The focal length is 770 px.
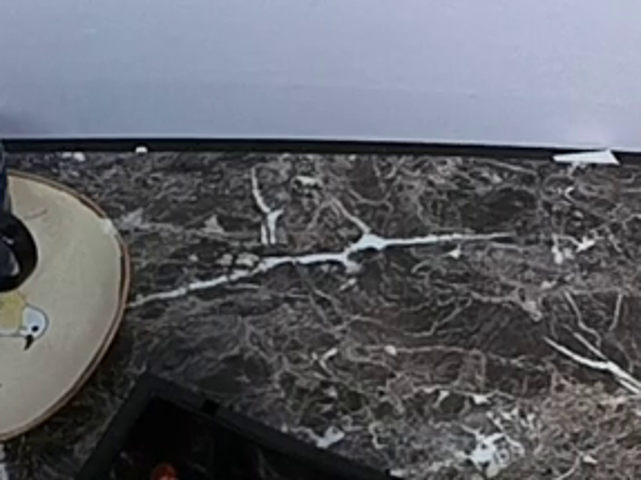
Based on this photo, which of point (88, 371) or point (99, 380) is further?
point (99, 380)

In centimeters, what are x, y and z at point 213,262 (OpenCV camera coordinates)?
(-6.8, 1.4, 48.1)

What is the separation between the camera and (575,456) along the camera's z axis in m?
0.422

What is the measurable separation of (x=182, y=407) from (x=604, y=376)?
0.915ft

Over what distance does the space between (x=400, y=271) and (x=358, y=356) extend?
0.242ft

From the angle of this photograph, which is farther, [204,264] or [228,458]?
[204,264]

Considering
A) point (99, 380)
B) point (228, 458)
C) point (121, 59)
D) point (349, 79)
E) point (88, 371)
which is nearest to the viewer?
point (228, 458)

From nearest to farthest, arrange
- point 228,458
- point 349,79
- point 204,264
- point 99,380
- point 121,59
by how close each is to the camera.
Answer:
point 228,458 → point 99,380 → point 204,264 → point 121,59 → point 349,79

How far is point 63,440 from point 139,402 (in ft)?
0.307

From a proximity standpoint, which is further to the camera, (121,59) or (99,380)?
(121,59)

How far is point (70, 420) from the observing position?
39.5cm

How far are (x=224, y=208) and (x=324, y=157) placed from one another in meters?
0.091

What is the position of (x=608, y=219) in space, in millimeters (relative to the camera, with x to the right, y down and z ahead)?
(221, -15, 561)

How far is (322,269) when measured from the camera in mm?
490

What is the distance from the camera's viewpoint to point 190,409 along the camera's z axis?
0.323 metres

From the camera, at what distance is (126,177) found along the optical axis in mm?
519

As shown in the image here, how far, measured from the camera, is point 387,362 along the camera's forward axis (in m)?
0.450

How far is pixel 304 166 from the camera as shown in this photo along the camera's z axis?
55.2cm

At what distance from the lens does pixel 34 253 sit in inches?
14.72

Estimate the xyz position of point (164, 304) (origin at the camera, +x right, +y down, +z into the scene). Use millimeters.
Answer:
(-94, 39, 455)

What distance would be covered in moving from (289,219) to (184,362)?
0.431 ft

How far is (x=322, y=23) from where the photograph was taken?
518 mm

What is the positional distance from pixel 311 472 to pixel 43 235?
0.241 meters
